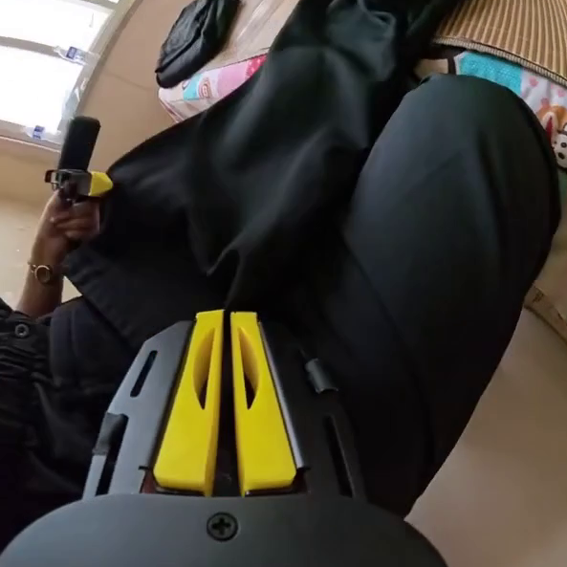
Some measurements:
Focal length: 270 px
> Can you estimate how far the spot at pixel [123, 472] is from the spot at pixel [122, 130]? Measure in inches.
approximately 57.3 in
> Say the depth of the spot at pixel [264, 470]. Measure in inches.
approximately 2.2 in
> Based on this photo, what's the distance between the spot at pixel [300, 448] and the spot at pixel [264, 470]? Measure in inches.
approximately 0.4 in
> Give me the range from the camera to the spot at pixel [259, 503]. Measure in inches.
approximately 1.7 in
> Please report the distance between the lens and the spot at pixel [122, 130]. Measure in inches.
approximately 40.7 in
> The spot at pixel [98, 529] and the spot at pixel [15, 292]: how much farther off is the second one? Measure in inches.
approximately 17.9 in
